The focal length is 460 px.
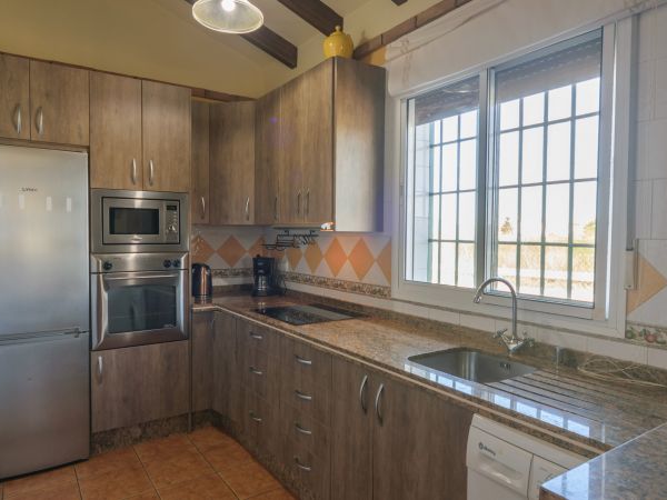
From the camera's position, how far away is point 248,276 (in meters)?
3.91

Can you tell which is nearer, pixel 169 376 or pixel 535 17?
pixel 535 17

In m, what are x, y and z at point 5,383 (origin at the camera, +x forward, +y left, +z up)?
(2.50, 1.81, -0.74)

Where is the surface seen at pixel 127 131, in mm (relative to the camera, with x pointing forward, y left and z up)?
(2869, 1298, 745)

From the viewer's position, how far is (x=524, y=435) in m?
1.26

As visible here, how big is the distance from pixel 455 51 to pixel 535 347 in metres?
1.41

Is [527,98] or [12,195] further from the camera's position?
[12,195]

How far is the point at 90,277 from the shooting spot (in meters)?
2.74

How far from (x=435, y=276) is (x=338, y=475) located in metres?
1.13

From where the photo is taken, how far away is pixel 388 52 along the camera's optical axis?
2.60 meters

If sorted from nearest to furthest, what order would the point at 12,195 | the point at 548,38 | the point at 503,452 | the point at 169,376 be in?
1. the point at 503,452
2. the point at 548,38
3. the point at 12,195
4. the point at 169,376

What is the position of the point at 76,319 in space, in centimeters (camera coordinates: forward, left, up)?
(270, 153, -41)

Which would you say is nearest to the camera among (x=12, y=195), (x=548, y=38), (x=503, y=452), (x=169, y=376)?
(x=503, y=452)

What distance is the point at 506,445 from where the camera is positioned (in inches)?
50.5

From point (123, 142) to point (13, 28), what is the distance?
1.07 meters

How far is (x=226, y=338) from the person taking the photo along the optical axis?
9.99 feet

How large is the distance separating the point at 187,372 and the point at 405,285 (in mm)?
1621

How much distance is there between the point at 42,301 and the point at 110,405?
76cm

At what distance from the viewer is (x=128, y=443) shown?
295cm

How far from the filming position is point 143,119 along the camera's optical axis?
9.62 ft

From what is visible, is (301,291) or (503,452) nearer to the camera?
(503,452)

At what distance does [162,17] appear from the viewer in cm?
346

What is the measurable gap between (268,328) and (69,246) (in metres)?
1.27
